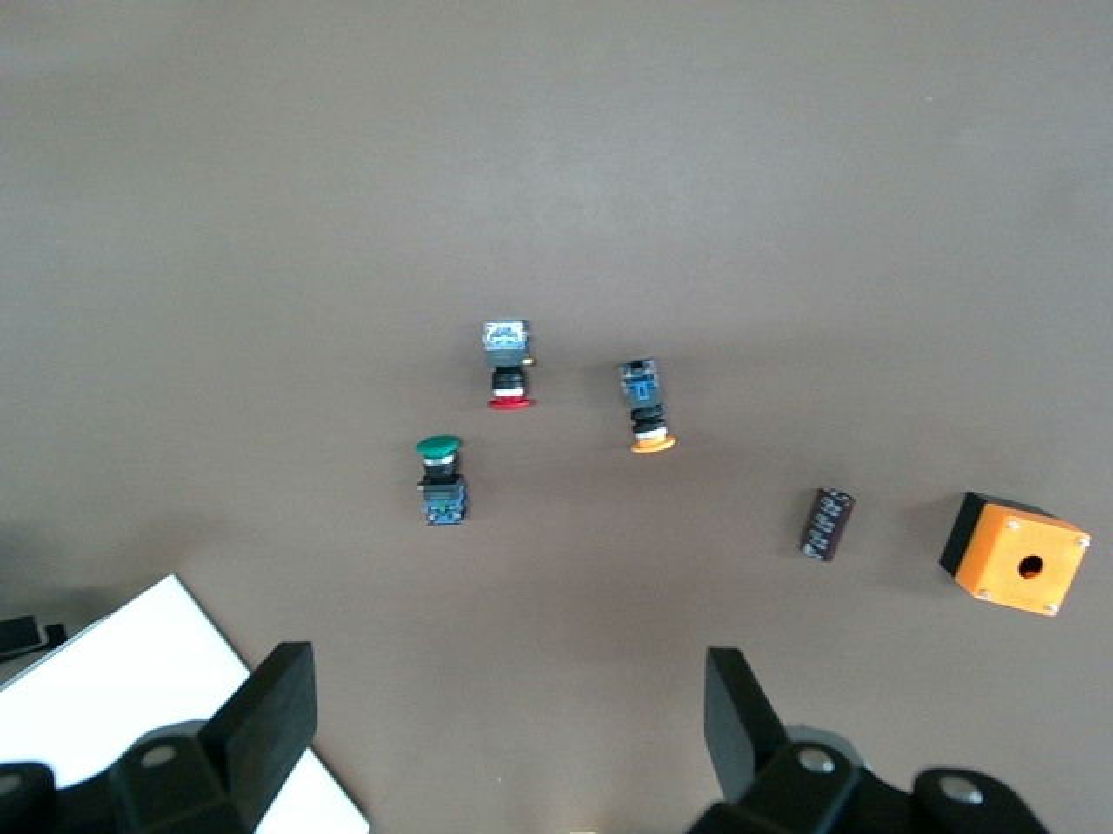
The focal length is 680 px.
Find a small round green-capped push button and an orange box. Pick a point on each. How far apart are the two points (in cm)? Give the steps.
Small round green-capped push button: at (439, 447), depth: about 61.2 cm
Orange box: at (1014, 555), depth: about 56.4 cm
Offset across the image: about 50.3 cm
Depth offset = 61.2 - 56.4 = 4.8 cm
Straight-line distance = sqrt(offset across the image^2 + depth offset^2) = sqrt(50.3^2 + 4.8^2) = 50.5 cm
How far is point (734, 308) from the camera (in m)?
0.589
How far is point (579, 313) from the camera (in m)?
0.598
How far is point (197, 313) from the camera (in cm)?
61.9
